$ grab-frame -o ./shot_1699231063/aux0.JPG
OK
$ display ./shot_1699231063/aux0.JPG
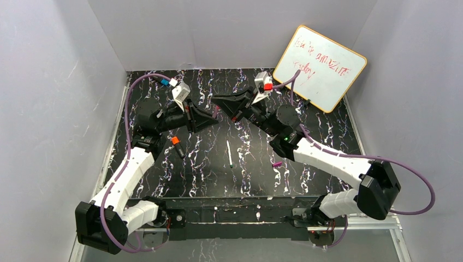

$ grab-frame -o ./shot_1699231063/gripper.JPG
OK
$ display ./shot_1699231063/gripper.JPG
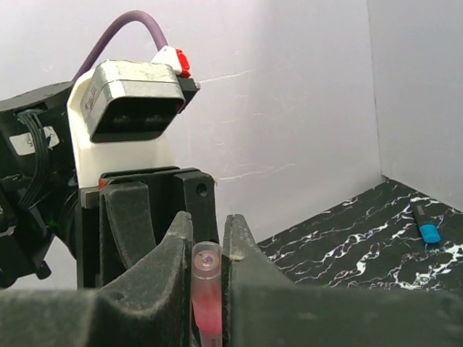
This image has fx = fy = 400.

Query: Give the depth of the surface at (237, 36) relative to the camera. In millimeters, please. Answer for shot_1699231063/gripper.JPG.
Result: 674 millimeters
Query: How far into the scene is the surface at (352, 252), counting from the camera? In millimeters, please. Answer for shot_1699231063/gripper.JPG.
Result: 692 millimeters
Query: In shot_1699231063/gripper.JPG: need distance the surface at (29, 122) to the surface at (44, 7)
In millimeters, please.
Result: 401 millimeters
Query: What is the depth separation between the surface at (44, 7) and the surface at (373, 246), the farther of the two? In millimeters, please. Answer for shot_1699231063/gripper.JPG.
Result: 142 millimeters
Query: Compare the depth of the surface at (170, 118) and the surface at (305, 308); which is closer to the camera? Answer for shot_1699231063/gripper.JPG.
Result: the surface at (305, 308)
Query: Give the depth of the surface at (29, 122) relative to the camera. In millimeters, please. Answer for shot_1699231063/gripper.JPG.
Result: 235 millimeters
